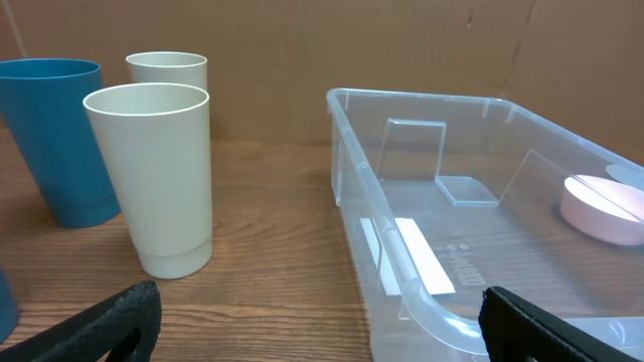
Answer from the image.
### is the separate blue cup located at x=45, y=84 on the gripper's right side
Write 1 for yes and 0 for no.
0

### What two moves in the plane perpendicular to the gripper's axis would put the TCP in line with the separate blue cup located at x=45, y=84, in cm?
The alignment correction needed for the separate blue cup located at x=45, y=84 in the tool frame is 23.9cm to the left and 2.5cm up.

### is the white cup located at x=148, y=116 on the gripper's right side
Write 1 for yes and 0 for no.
0

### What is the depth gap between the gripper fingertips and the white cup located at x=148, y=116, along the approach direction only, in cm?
Only counting the approach direction, the white cup located at x=148, y=116 is forward of the fingertip plane by 14.9cm.

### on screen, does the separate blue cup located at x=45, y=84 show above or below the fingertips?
In the picture, the separate blue cup located at x=45, y=84 is above the fingertips.

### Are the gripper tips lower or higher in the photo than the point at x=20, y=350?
In the photo, the gripper tips appear higher than the point at x=20, y=350.

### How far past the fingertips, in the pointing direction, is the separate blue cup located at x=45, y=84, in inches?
Ignoring sideways offset, the separate blue cup located at x=45, y=84 is ahead of the fingertips along the approach axis by 8.5in.

